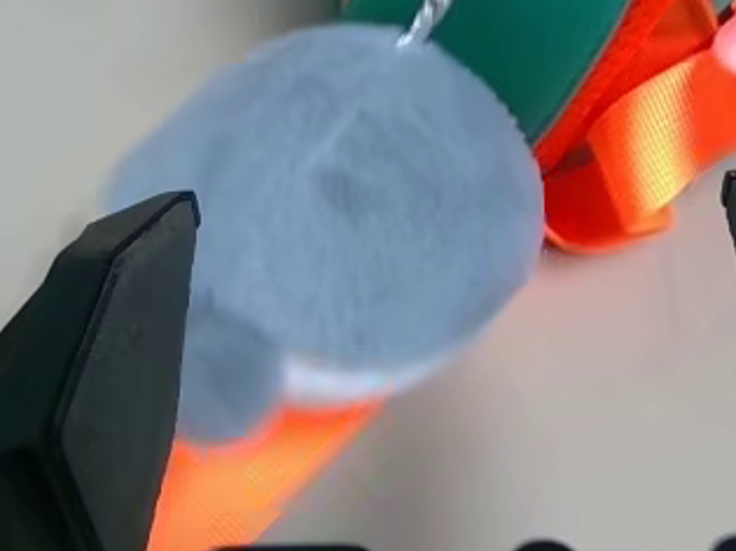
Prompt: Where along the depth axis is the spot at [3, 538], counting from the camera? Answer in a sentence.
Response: From the viewpoint of this photo, the spot at [3, 538] is 78 mm away.

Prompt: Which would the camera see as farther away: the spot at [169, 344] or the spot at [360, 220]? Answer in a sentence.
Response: In terms of distance to the camera, between the spot at [169, 344] and the spot at [360, 220] the larger belongs to the spot at [360, 220].

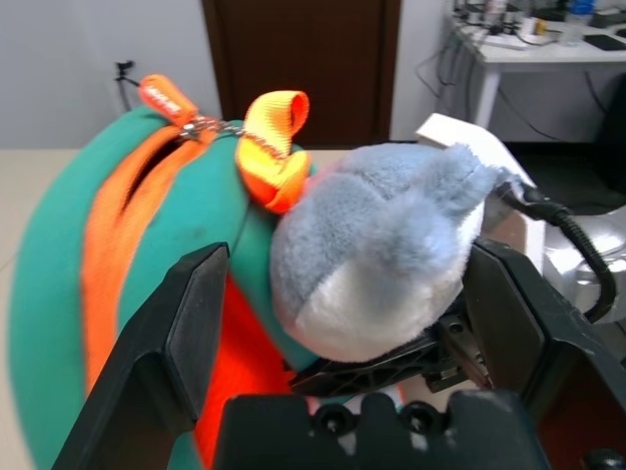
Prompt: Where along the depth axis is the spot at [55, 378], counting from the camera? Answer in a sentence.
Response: From the viewpoint of this photo, the spot at [55, 378] is 132 mm away.

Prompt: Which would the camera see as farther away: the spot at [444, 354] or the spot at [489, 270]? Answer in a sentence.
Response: In terms of distance to the camera, between the spot at [444, 354] and the spot at [489, 270] the larger belongs to the spot at [444, 354].

